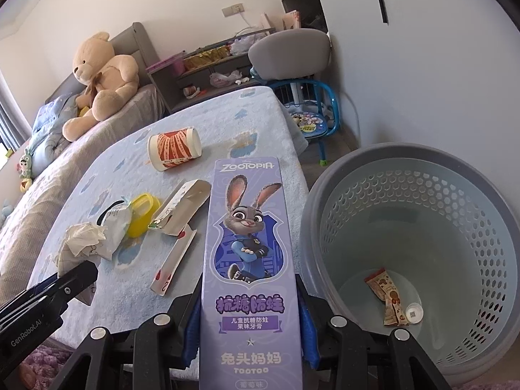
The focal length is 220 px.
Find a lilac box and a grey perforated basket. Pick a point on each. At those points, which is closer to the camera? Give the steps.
Lilac box: pixel (251, 356), depth ≈ 7.8 cm
Grey perforated basket: pixel (412, 211), depth ≈ 26.0 cm
Compare the depths: 7.8 < 26.0
Answer: lilac box
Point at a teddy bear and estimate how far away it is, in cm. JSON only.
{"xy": [110, 76], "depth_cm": 109.3}
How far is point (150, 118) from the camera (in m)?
1.255
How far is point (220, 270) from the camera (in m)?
0.099
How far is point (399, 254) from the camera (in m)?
0.318
